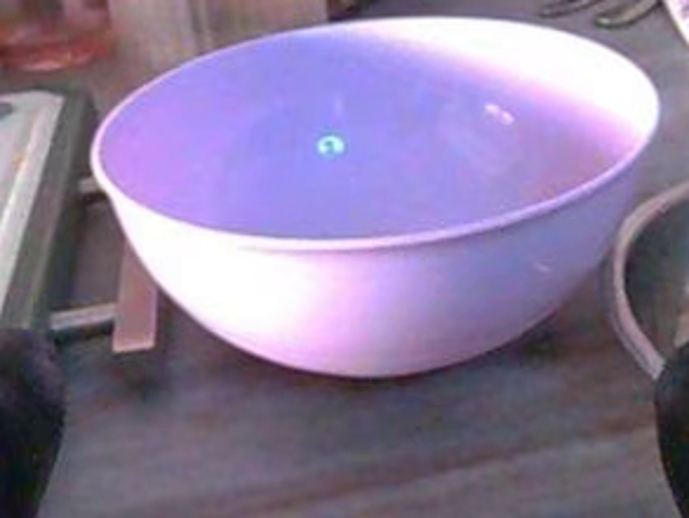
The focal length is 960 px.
**Which of pixel column 252, row 36 or the lilac bowl near column 372, row 184 is the shorter distance from the camera?**
lilac bowl near column 372, row 184

**Which sits closer to the camera, pixel column 144, row 257 or pixel column 504, row 64, in this frame?**
pixel column 144, row 257

**Can you measure the lilac bowl near column 372, row 184 to pixel column 144, row 156? Give it in inches. Just the number.**
2.8

**Would you say pixel column 45, row 403 sits under 8 inches away from the camera? Return a boolean.**
true

**Could you estimate how much farther pixel column 144, row 156 is from the camera than pixel column 643, row 149? Give it in inches. Just the number.**
2.0

